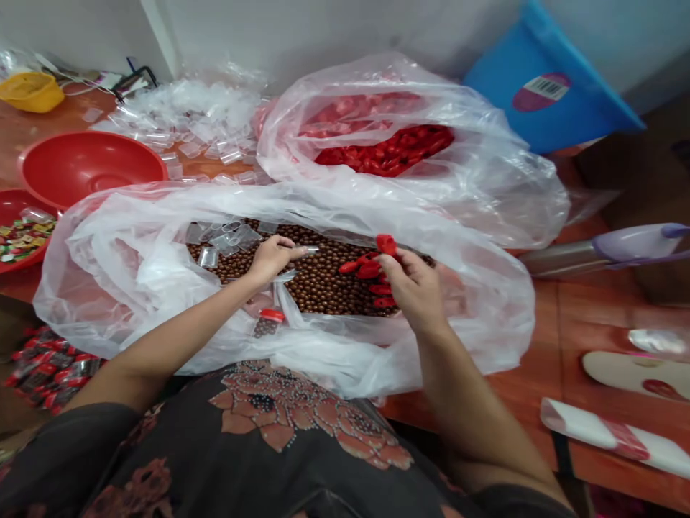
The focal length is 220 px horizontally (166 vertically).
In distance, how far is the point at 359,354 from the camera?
351mm

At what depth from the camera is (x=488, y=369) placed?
389mm

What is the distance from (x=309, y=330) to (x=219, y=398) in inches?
7.86

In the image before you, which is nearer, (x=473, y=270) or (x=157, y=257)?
(x=157, y=257)

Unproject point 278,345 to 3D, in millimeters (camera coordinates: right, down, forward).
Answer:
(-96, 168, 318)

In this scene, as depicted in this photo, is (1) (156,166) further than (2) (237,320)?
Yes

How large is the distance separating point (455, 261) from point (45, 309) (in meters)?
0.590

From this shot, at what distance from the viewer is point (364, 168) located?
0.538 meters

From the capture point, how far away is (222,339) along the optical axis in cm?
31.1

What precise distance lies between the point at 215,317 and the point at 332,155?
48.4cm

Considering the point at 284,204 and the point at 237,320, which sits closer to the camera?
the point at 237,320

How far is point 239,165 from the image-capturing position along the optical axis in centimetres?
50.8

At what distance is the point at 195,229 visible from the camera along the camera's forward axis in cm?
39.3

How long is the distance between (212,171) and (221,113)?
19.3cm

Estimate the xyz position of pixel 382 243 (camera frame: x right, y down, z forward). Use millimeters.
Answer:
(44, -26, 328)

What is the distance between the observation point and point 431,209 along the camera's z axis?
44.5 centimetres

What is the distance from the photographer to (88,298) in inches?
9.82

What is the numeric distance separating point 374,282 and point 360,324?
0.309ft

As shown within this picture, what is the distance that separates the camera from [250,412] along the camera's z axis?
166mm

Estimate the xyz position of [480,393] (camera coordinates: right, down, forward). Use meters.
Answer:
(0.139, 0.196, 0.314)

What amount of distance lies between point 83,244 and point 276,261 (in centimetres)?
33.1
